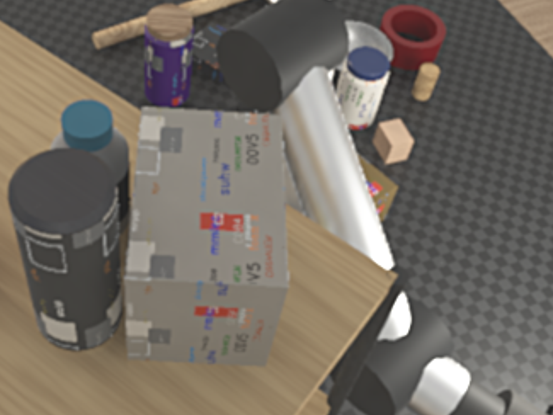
Along the camera's viewing axis, the box at (206, 237) is 41.8 cm out.
In the real scene, the box at (206, 237) and the block at (392, 142) are separated by 77.6 cm, point to point.
The distance from the camera to the spot at pixel (399, 43) is 127.5 cm.
The segment joining the jar at (167, 55) and the spot at pixel (79, 223) has a length of 76.7 cm.
Out of the jar at (167, 55) and the hammer at (199, 5), closest to the camera is the jar.
Relative to the camera, the block at (392, 142) sits at a depth of 115.9 cm.
Between the spot at pixel (7, 281) and the spot at pixel (193, 2), the object deeper in the scene is the spot at pixel (193, 2).
